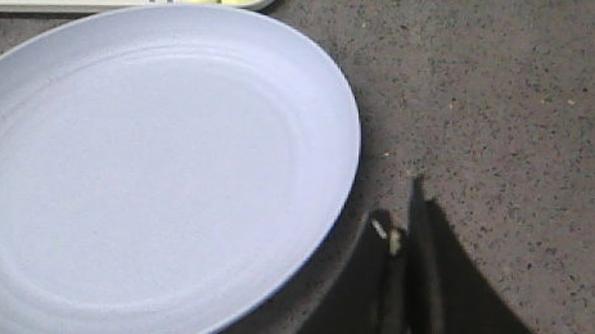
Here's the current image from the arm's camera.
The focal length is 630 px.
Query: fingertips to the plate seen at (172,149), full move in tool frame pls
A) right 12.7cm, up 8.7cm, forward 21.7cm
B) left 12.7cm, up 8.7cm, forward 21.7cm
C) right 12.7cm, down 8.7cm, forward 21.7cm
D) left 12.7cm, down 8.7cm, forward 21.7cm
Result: D) left 12.7cm, down 8.7cm, forward 21.7cm
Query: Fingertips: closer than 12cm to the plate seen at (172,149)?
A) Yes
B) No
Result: B) No
